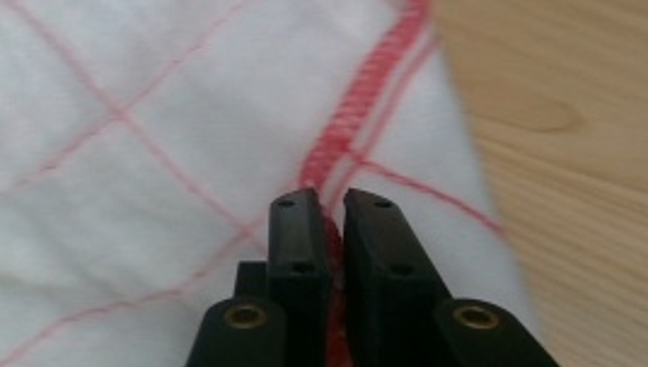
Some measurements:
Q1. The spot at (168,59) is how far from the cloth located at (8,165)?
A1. 0.045 m

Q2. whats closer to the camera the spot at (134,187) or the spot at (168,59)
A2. the spot at (134,187)

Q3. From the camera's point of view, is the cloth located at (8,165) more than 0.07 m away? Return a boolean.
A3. true

